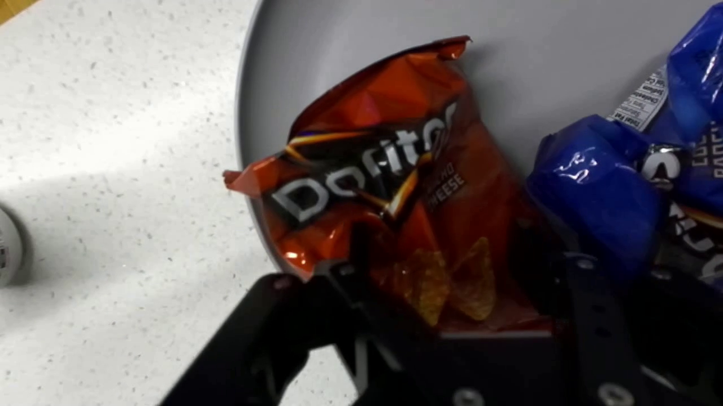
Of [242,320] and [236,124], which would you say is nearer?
[242,320]

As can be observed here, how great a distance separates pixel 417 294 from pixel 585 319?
0.077 metres

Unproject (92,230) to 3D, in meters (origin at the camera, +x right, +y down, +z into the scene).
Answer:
(-0.152, 0.018, 0.231)

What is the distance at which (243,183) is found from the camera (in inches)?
5.84

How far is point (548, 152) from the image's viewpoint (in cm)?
16.4

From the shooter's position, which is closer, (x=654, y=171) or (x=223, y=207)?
(x=654, y=171)

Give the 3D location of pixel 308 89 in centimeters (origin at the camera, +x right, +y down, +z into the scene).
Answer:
(-2.8, -5.3, 20.0)

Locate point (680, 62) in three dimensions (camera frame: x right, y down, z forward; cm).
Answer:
(11.2, -4.8, 14.6)

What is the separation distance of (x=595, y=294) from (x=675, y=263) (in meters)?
0.069

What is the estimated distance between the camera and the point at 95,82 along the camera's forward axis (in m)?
0.214

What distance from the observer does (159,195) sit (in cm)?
22.3

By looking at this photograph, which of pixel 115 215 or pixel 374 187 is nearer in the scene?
pixel 374 187

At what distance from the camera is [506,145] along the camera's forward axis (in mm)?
198

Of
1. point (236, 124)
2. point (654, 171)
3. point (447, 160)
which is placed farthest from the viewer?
point (236, 124)

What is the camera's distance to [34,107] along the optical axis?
0.220 meters

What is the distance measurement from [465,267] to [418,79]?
0.252 ft

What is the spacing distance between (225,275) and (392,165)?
0.427ft

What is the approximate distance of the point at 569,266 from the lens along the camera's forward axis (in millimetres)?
115

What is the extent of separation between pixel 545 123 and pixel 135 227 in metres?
0.221

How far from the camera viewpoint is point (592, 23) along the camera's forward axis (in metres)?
0.185

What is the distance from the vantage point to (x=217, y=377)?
3.22 inches

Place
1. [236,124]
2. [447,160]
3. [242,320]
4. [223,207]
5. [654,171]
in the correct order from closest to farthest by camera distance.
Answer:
1. [242,320]
2. [654,171]
3. [447,160]
4. [236,124]
5. [223,207]

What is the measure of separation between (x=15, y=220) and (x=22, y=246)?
0.015m
